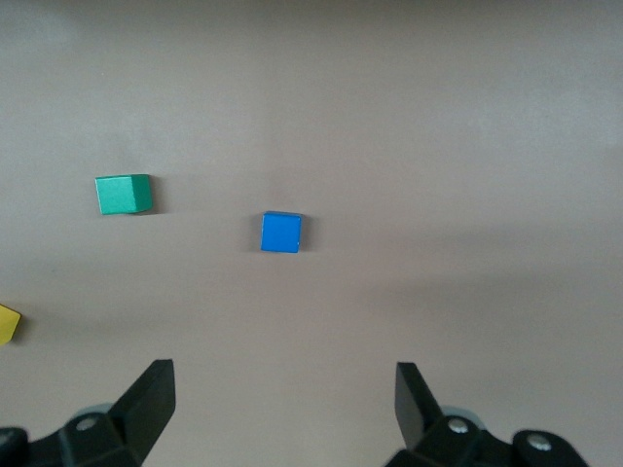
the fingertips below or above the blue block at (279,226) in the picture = below
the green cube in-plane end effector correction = 0.238 m to the left; 0.075 m up
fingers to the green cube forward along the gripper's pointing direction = 0.341 m
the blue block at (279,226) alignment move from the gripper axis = 0.031 m to the left; 0.032 m up
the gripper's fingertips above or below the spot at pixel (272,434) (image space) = above
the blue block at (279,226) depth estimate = 0.496 m
